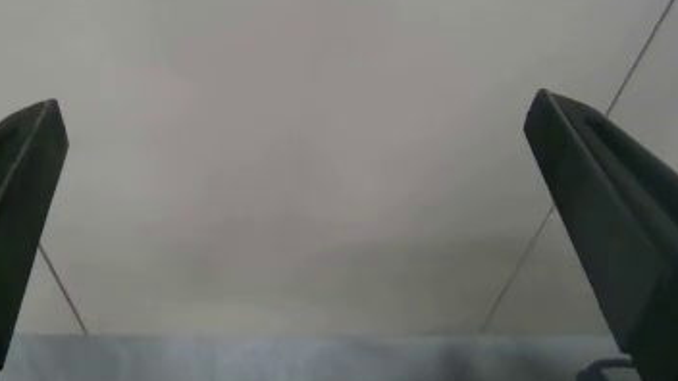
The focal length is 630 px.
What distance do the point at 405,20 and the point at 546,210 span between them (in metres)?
0.23

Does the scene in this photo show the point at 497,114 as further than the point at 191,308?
No

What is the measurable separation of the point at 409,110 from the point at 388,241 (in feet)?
0.50

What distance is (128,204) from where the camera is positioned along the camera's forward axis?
42.4 cm

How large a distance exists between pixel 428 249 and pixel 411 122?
0.16 meters

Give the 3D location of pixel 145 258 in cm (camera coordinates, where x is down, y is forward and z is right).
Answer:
(5.5, 49.1, -15.6)

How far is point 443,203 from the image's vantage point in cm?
45.3

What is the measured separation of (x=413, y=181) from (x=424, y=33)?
0.13 meters

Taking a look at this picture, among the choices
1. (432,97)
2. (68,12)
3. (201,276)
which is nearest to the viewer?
(68,12)

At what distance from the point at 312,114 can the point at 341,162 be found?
0.05 m

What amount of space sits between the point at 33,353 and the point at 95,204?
0.43 m

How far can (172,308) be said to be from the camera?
0.58 meters

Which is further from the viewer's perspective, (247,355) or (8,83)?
(247,355)

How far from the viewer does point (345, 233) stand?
0.48 meters

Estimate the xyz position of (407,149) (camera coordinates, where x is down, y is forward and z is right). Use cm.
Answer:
(-2.7, 39.5, 4.1)

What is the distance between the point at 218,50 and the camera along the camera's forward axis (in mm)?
310

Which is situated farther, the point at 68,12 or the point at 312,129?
the point at 312,129

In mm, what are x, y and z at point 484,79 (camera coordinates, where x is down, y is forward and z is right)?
(-61, 349, 78)

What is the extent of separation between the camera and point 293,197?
43.1 cm

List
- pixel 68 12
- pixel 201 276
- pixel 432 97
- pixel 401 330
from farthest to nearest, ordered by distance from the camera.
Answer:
pixel 401 330
pixel 201 276
pixel 432 97
pixel 68 12

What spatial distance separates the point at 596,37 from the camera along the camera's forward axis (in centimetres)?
32.9

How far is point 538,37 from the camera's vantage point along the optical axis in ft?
1.06

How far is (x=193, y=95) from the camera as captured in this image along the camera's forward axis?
0.34m
